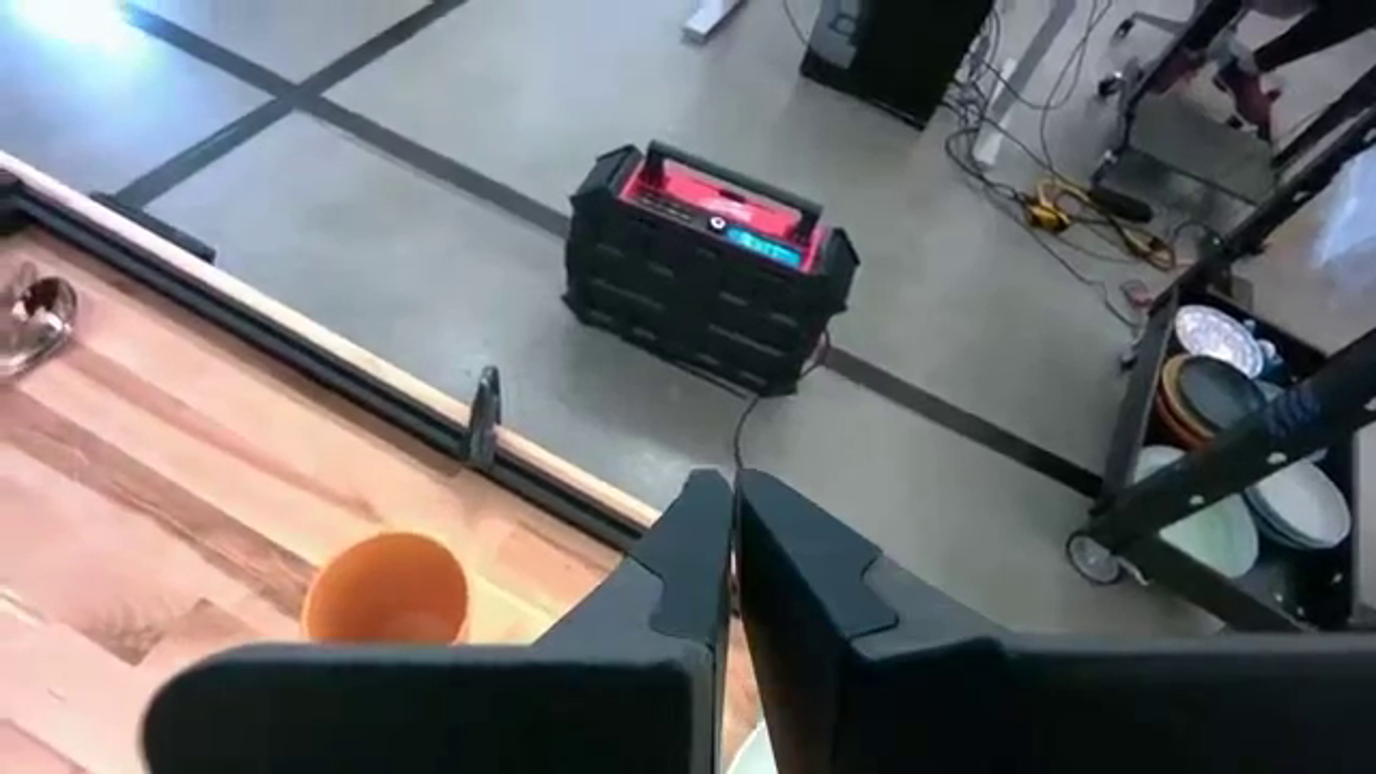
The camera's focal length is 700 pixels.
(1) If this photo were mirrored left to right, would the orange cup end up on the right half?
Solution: yes
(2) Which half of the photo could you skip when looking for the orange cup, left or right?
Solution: right
